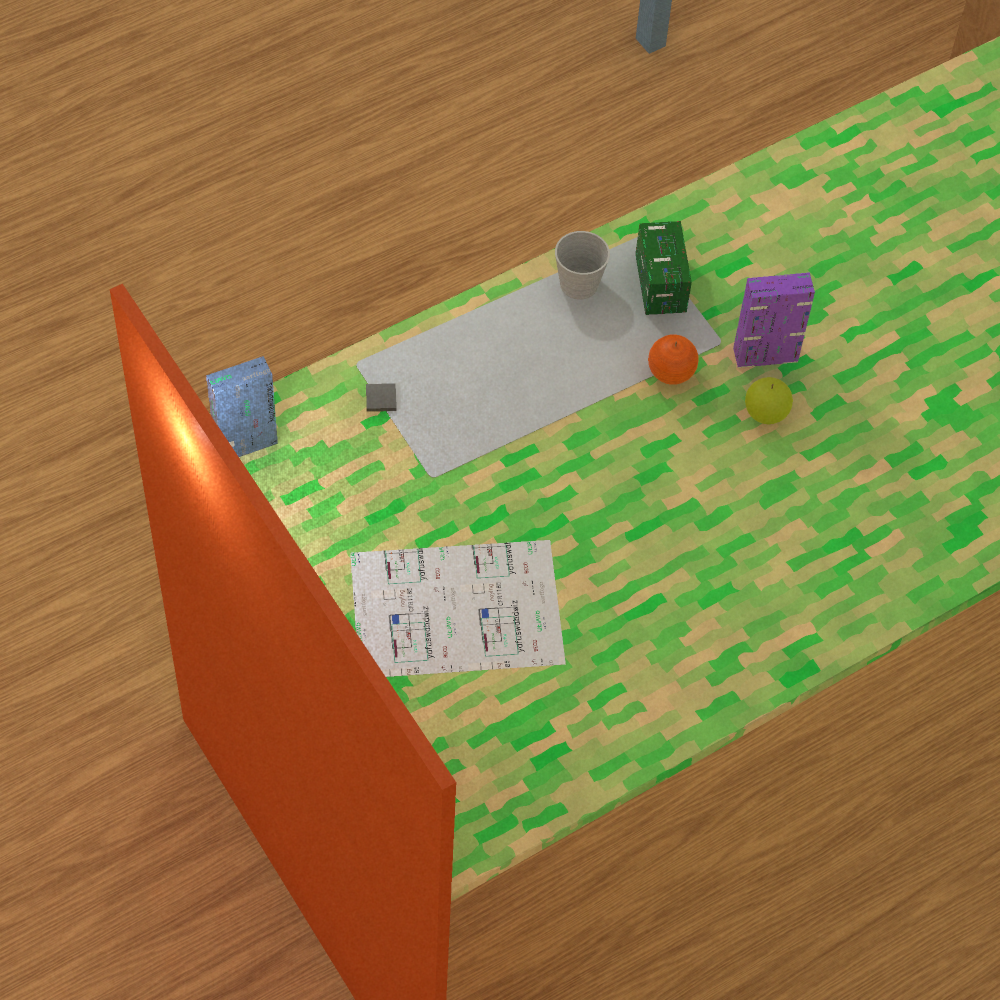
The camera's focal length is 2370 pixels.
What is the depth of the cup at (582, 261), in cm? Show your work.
Actual size ≈ 10.5 cm
Edge pixels: (582, 231), (582, 298)
Apparent size = 298 - 231 = 67 px
Depth = focal length * actual size / apparent size = 2370 * 10.5 / 67 = 371.4 cm
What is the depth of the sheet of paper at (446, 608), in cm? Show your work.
Actual size ≈ 29.5 cm
Edge pixels: (355, 615), (557, 601)
Apparent size = sqrt((557 - 355)^2 + (615 - 601)^2) = 202 px
Depth = focal length * actual size / apparent size = 2370 * 29.5 / 202 = 346.1 cm
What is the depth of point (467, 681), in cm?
338.7
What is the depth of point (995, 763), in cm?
438.6
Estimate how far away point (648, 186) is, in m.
5.091
